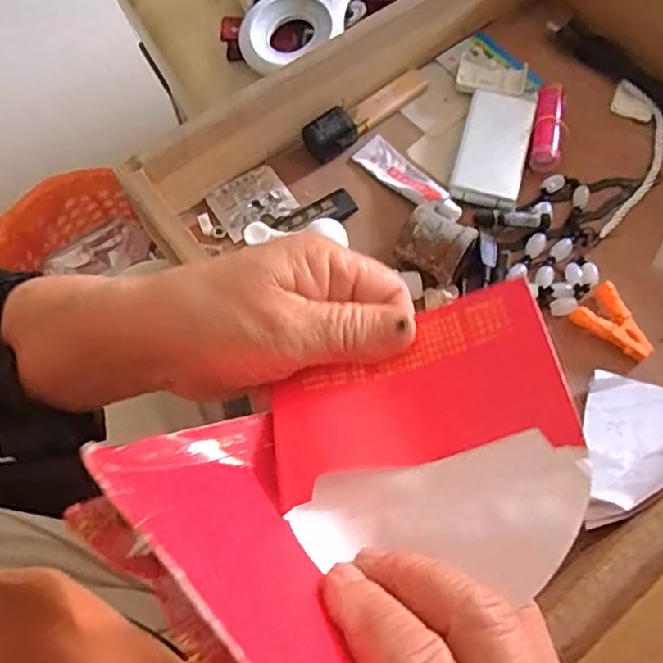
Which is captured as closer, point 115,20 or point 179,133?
point 179,133

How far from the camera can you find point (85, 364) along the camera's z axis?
0.849ft

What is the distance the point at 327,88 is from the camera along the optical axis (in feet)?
1.60

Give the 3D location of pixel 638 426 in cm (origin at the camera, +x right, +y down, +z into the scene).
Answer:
(20.0, 6.2, 42.0)

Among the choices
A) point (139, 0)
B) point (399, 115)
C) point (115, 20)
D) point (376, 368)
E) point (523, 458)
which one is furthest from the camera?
point (115, 20)

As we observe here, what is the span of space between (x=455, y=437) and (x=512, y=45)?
462 millimetres

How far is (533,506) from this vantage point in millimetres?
198

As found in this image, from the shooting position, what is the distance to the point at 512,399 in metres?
0.22

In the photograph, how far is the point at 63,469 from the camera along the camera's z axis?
0.920 ft

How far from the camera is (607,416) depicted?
1.385ft

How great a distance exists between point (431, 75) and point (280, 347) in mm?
394

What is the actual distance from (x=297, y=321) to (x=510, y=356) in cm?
7.7

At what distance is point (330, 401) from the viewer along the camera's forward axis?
24.6 cm

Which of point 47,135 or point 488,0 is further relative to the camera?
point 47,135

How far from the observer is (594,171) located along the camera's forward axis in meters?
0.49

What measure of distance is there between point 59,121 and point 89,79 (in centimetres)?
16.8

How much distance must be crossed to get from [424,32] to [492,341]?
0.37 meters

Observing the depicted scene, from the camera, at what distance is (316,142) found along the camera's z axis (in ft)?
1.63

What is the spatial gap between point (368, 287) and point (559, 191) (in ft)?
0.97

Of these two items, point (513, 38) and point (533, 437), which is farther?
point (513, 38)

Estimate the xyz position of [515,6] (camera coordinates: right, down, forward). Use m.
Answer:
(0.167, -0.295, 0.568)

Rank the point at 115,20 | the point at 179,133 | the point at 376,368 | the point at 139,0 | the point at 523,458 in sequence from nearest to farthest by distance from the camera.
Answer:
the point at 523,458 < the point at 376,368 < the point at 179,133 < the point at 139,0 < the point at 115,20

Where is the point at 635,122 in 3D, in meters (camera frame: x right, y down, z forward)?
(0.250, -0.172, 0.516)
